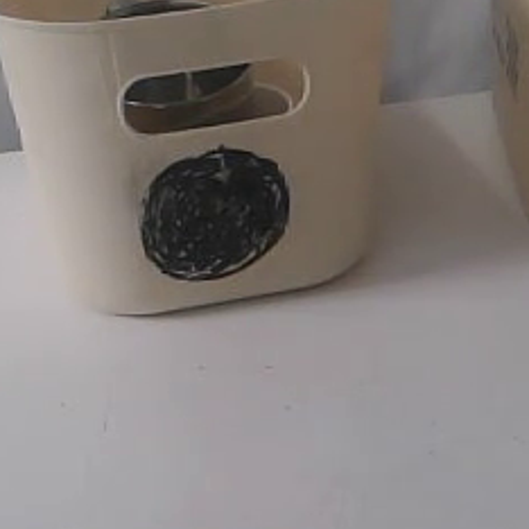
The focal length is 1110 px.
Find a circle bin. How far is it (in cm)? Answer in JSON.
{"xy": [202, 213], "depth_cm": 48.9}
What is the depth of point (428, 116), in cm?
70.2
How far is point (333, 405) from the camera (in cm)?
45.4
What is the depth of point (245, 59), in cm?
44.9
